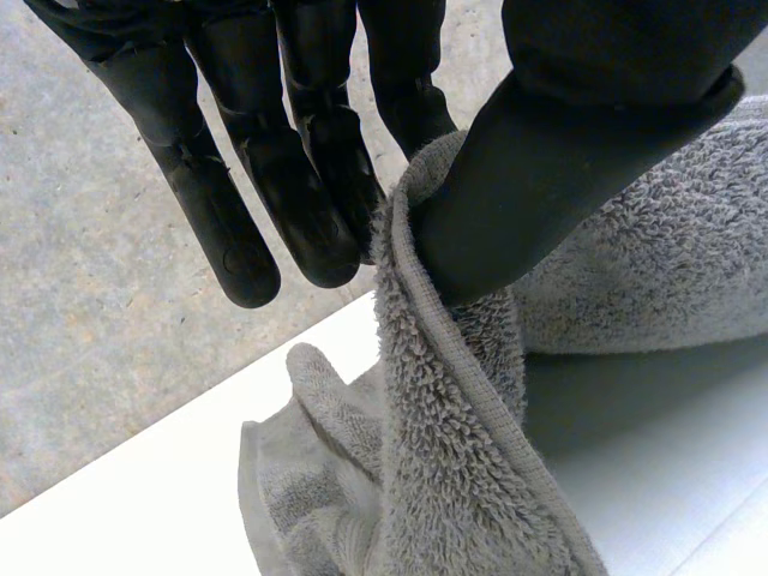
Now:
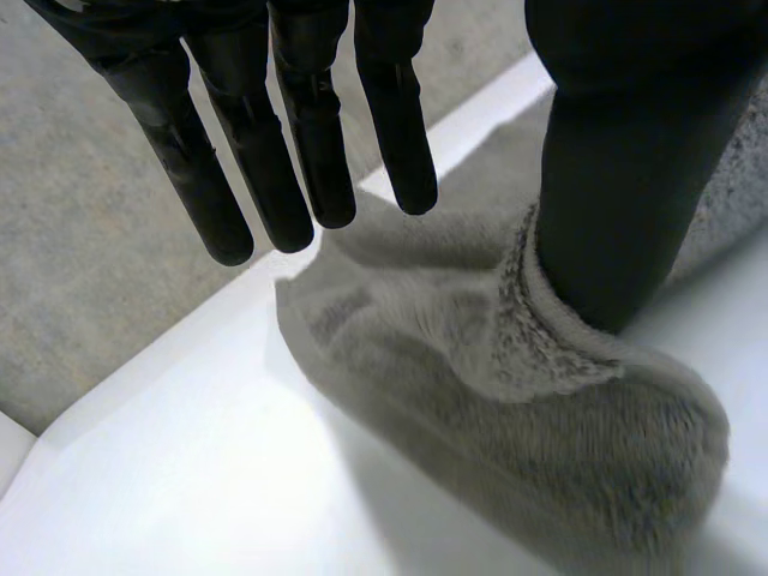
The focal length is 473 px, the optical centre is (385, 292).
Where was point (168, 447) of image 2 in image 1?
out of view
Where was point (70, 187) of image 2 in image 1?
[48, 291]
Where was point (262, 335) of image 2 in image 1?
[222, 485]
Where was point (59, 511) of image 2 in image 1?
out of view
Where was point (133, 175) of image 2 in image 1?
[116, 284]
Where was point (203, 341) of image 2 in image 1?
[158, 472]
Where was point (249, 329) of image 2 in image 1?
[209, 471]
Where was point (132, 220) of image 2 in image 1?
[106, 327]
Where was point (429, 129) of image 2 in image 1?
hidden
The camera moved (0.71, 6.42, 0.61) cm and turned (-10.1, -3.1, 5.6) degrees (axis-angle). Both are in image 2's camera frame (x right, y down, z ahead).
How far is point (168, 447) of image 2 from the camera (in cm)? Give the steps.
Same point in image 1: out of view, so can't triangulate
Depth ≈ 35.6 cm
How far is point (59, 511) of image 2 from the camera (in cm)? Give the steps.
Same point in image 1: out of view, so can't triangulate
Depth ≈ 37.9 cm
